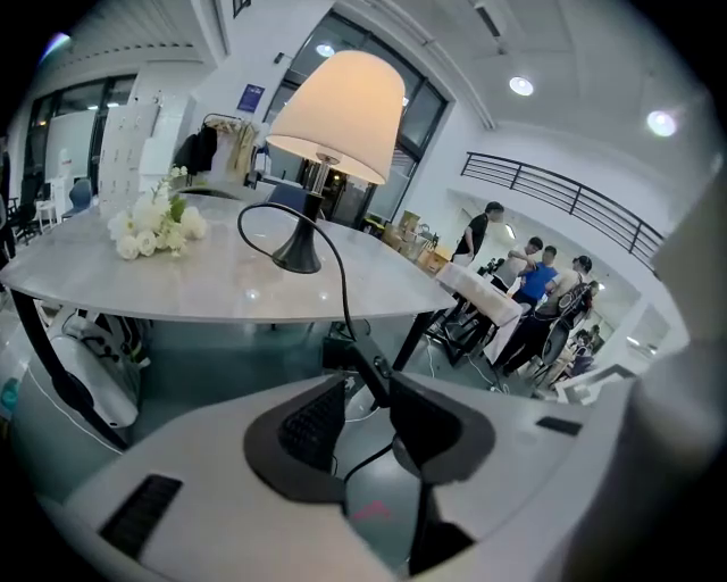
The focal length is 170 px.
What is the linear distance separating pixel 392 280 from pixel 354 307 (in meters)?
0.207

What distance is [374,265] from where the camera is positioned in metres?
0.507

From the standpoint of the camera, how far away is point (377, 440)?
684 millimetres

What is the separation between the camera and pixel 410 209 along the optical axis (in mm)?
3956

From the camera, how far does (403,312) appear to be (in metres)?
0.334

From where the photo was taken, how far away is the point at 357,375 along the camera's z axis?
698mm

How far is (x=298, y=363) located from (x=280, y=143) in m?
0.975

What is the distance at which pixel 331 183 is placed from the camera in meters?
3.119

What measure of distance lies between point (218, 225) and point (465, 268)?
163.2cm

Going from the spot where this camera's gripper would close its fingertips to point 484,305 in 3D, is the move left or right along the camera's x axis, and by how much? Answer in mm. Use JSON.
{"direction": "right", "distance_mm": 865}

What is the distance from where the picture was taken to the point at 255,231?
37.3 centimetres

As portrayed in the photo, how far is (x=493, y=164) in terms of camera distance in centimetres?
328.9

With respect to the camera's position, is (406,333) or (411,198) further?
(411,198)

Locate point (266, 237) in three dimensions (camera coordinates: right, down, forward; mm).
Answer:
(-244, -129, 371)

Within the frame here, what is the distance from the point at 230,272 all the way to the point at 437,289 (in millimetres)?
573

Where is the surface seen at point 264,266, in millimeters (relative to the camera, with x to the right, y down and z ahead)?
(-177, -40, 268)

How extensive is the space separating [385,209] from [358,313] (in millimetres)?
4398

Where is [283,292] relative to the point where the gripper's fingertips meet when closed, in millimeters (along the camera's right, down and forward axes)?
(-130, -50, 126)

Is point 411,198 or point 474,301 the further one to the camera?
point 411,198

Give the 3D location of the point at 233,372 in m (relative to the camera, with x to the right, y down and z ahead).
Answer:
(-0.660, 0.406, 0.674)

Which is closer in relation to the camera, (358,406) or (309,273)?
(309,273)

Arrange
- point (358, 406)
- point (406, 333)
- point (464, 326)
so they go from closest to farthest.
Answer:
1. point (358, 406)
2. point (406, 333)
3. point (464, 326)

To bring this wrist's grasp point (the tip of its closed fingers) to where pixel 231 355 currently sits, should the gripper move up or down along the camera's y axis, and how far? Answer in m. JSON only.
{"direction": "down", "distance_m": 0.291}

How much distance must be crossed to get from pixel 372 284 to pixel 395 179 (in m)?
4.377

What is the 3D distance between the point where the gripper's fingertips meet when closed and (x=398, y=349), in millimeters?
1326

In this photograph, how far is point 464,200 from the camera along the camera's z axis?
441.0cm

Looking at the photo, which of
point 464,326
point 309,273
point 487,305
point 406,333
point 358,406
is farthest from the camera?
point 464,326
